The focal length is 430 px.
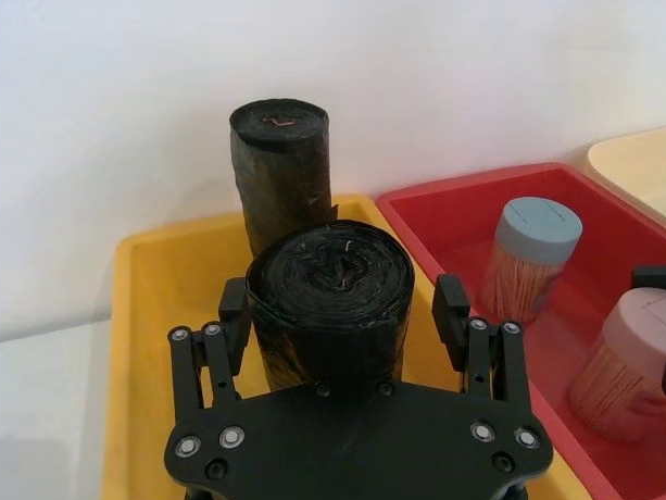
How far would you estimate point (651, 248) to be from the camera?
31.1 cm

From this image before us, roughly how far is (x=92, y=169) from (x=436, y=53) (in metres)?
0.227

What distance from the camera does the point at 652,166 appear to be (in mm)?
434

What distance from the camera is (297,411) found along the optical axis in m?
0.112

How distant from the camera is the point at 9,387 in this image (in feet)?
0.890

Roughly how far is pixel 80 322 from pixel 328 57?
260 millimetres

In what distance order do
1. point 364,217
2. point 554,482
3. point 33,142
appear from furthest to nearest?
point 364,217 > point 33,142 > point 554,482

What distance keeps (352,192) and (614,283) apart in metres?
0.223

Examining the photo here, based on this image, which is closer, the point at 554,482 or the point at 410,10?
the point at 554,482

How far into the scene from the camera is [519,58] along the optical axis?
31.1 centimetres

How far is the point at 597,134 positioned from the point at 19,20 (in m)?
0.433

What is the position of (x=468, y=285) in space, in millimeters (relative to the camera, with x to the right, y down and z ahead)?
(113, 30, 356)

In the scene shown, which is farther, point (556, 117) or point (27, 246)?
point (556, 117)

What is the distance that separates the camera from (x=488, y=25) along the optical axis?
286 millimetres

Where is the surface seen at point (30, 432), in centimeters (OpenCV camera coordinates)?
(-18.0, 10.9, 25.0)

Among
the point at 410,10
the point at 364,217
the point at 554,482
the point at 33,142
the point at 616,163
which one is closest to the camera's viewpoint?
the point at 554,482

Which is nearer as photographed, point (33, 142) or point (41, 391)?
point (33, 142)

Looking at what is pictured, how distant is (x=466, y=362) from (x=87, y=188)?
0.234 metres

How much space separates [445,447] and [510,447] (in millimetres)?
15

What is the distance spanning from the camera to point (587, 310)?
0.341 m

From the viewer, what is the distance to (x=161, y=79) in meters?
0.228

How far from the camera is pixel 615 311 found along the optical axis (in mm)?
231

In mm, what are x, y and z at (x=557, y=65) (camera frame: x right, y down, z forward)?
(173, -142, 328)
